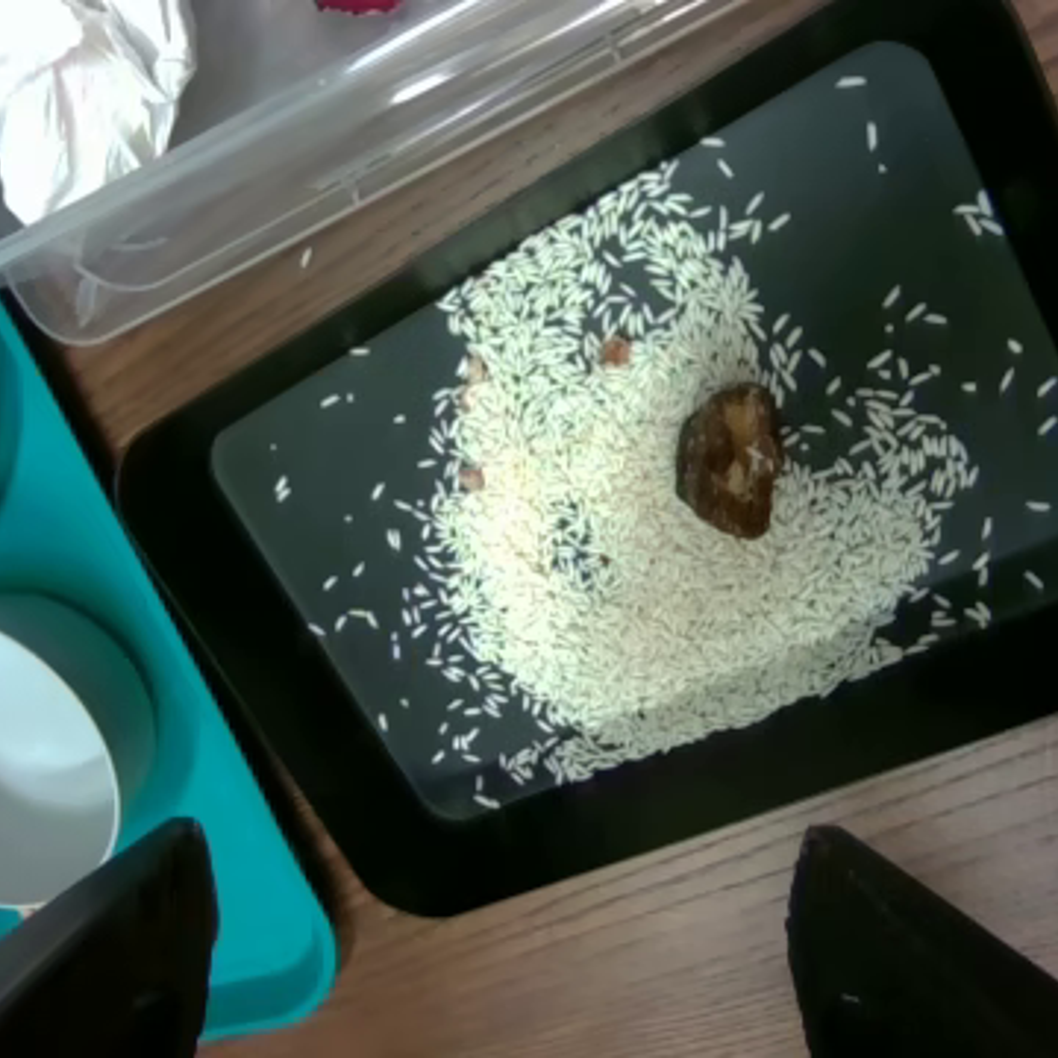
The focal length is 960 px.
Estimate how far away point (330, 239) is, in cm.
29.6
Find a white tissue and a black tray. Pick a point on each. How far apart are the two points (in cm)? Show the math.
White tissue: pixel (89, 60), depth ≈ 24.9 cm
Black tray: pixel (248, 548), depth ≈ 33.2 cm
Offset in the image plane ≈ 13.2 cm
Depth offset = 33.2 - 24.9 = 8.3 cm
Straight-line distance = √(offset in the image plane² + depth offset²) = √(13.2² + 8.3²) = 15.6 cm
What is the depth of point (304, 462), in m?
0.318
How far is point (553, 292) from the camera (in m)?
0.282
